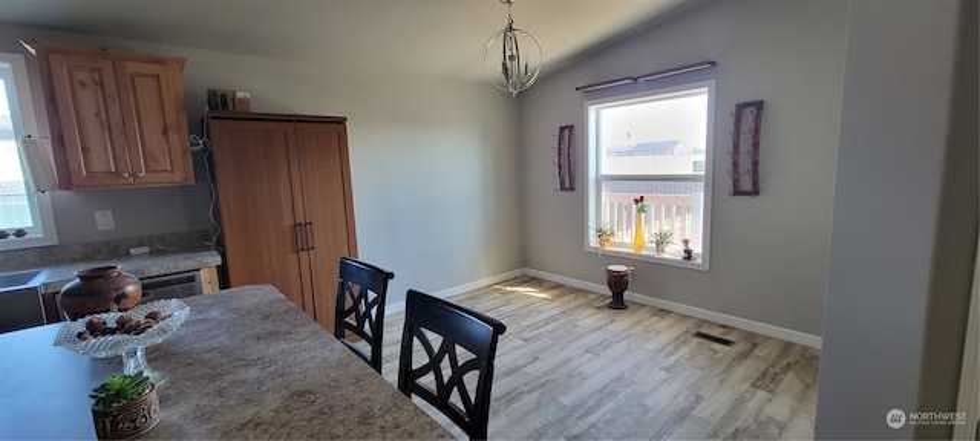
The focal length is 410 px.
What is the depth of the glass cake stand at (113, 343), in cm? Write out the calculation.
Edge pixels: (55, 337), (167, 380)
Physical span: about 32.2 cm
Span in the image = sqrt((167 - 55)^2 + (380 - 337)^2) = 120 px
Depth = focal length * physical span / span in the image = 410 * 32.2 / 120 = 110.0 cm
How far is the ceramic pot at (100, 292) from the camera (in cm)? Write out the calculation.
Edge pixels: (58, 301), (141, 284)
Physical span: about 26.9 cm
Span in the image = sqrt((141 - 58)^2 + (301 - 284)^2) = 85 px
Depth = focal length * physical span / span in the image = 410 * 26.9 / 85 = 129.8 cm
